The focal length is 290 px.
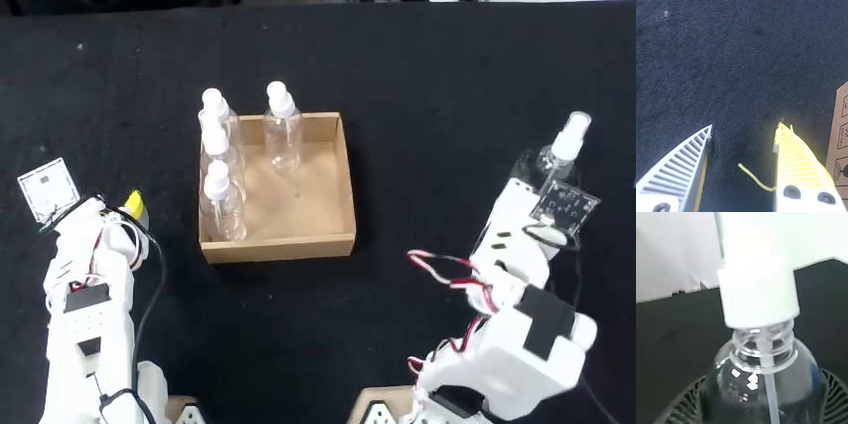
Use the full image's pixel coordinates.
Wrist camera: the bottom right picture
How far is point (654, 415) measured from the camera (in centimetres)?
22.1

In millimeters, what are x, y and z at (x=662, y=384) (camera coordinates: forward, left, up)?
(250, 65, -54)

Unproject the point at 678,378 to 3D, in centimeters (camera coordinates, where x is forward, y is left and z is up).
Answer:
(25.4, 5.3, -5.0)

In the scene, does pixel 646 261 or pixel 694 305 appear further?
pixel 646 261

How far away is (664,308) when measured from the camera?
36.6 centimetres

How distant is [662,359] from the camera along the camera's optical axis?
27.8 centimetres

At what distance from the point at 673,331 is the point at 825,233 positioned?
38.8 centimetres

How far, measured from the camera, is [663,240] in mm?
1635

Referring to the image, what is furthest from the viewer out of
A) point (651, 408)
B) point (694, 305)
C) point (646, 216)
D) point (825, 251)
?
point (646, 216)

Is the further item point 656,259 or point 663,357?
point 656,259

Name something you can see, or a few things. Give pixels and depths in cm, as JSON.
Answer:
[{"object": "spray-topped bottle", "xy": [758, 394], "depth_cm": 10.7}]

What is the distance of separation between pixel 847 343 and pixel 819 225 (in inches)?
14.40

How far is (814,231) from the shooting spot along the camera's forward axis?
601 mm

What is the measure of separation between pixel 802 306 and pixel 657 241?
1432 mm

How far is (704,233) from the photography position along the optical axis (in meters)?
1.214

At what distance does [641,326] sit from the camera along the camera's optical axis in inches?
13.10

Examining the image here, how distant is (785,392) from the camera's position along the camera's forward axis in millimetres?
106

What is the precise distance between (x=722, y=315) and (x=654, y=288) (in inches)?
59.53
